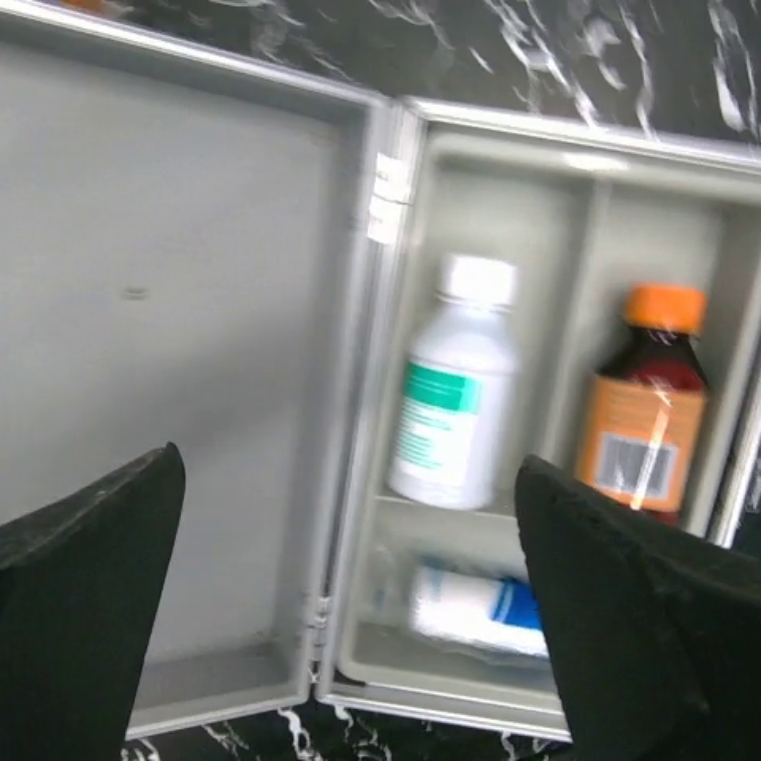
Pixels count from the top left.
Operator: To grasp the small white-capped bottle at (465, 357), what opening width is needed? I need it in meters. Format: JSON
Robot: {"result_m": 0.043}
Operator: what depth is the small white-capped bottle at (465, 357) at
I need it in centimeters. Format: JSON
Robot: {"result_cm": 24.0}
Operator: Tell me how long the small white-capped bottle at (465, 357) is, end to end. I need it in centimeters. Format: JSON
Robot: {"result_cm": 9.9}
